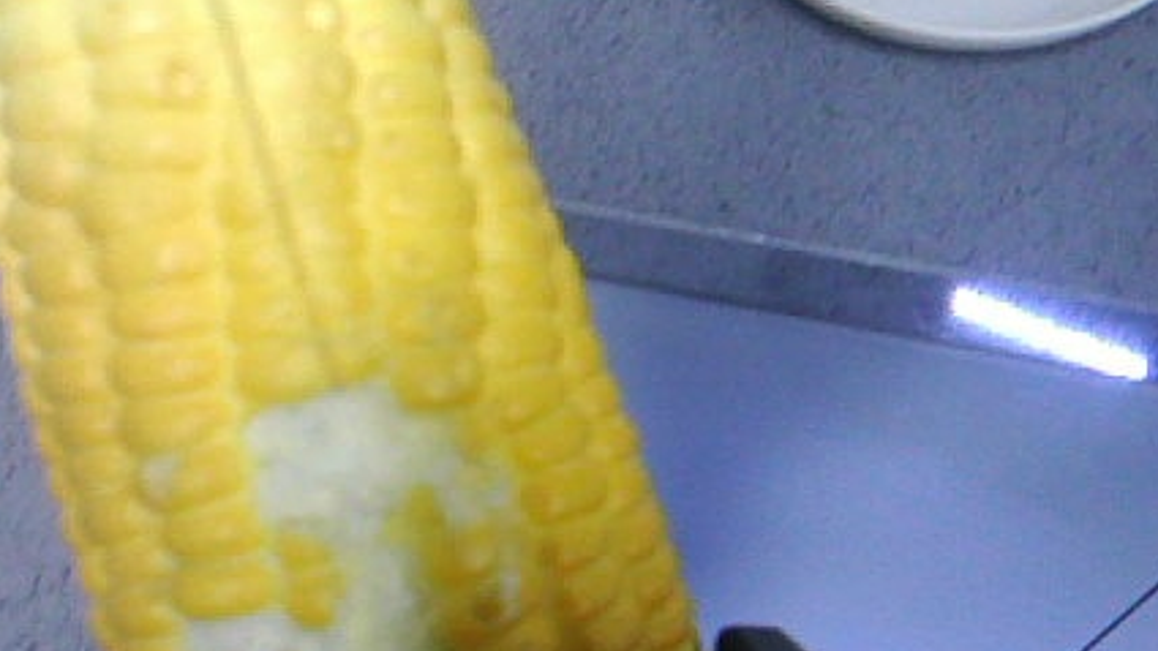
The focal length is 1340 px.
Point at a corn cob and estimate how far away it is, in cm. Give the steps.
Pixel: (363, 527)
Opposite edges: (70, 530), (605, 371)
Size in pixels = √((605 − 70)² + (530 − 371)²) = 558 px
True size ≈ 4.2 cm
Distance from the camera = focal length × true size ÷ size in pixels = 1340 × 4.2 ÷ 558 = 10.1 cm
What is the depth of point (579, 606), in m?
0.098
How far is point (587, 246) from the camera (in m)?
0.509
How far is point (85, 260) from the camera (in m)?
0.094
